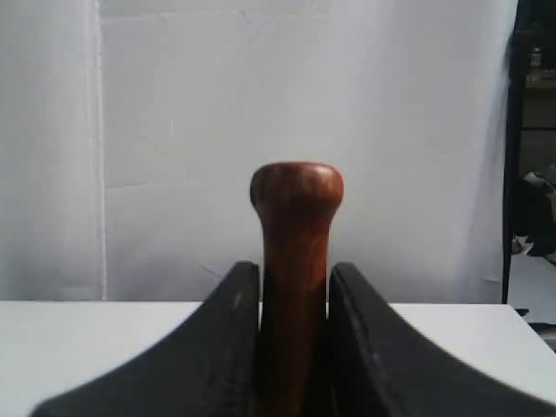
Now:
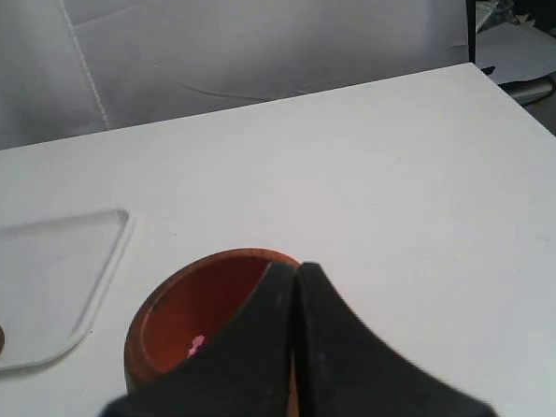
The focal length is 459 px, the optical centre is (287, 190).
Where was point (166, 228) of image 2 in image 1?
out of view
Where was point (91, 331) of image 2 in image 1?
out of view
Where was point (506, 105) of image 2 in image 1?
out of view
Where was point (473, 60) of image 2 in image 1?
[506, 300]
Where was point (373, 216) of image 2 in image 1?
out of view
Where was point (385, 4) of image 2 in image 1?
[421, 227]
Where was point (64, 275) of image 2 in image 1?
out of view
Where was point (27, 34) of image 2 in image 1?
[55, 188]
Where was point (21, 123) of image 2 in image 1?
[13, 274]
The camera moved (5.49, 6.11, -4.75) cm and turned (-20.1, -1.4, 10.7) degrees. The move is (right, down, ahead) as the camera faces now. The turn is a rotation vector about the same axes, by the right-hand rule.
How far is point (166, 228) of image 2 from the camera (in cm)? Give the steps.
Same point in image 1: out of view, so can't triangulate
Depth by eye ~ 47.3 cm
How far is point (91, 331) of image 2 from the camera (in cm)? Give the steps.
Same point in image 1: out of view, so can't triangulate
Depth by eye ~ 37.3 cm
